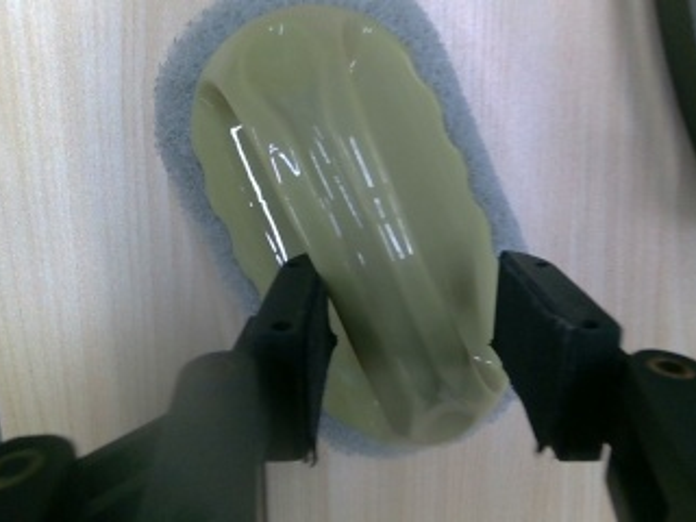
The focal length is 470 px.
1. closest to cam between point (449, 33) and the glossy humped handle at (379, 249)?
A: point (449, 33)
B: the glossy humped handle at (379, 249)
B: the glossy humped handle at (379, 249)
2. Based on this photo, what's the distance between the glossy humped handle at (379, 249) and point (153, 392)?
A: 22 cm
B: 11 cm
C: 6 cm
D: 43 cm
B: 11 cm
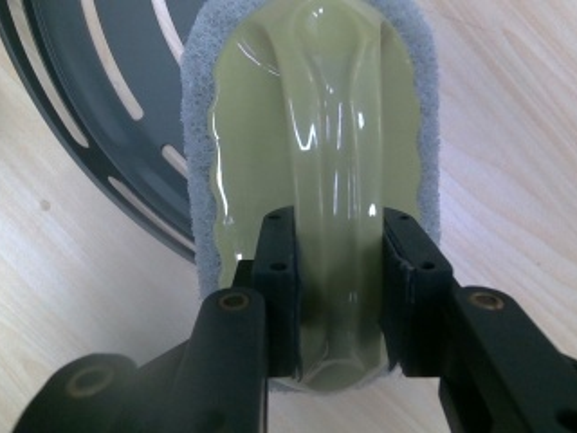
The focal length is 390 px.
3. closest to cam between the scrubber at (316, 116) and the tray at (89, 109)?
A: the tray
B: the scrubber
B: the scrubber
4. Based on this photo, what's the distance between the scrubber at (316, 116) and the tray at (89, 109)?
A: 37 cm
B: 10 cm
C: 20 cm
C: 20 cm
